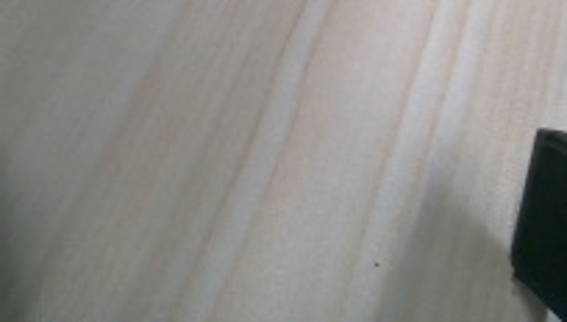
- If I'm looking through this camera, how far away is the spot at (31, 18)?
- Around 10.9 cm
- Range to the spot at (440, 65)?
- Around 12.2 cm
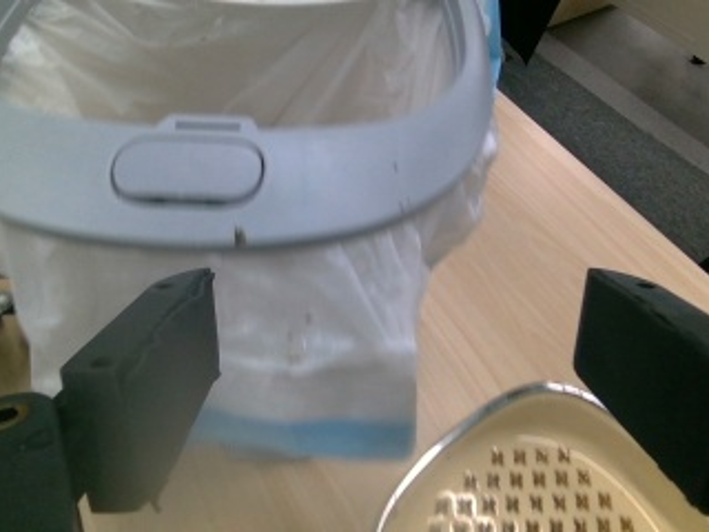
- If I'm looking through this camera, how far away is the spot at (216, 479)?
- Around 31.8 cm
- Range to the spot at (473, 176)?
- Around 15.5 cm
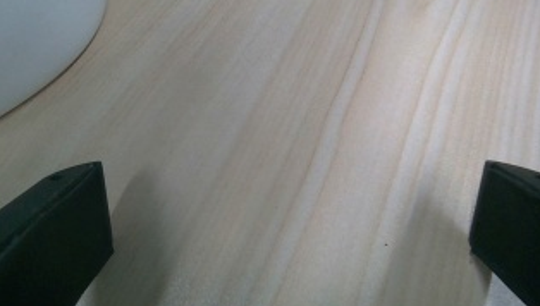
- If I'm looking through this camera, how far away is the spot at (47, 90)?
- Around 11.5 cm
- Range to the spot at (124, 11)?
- Around 13.3 cm
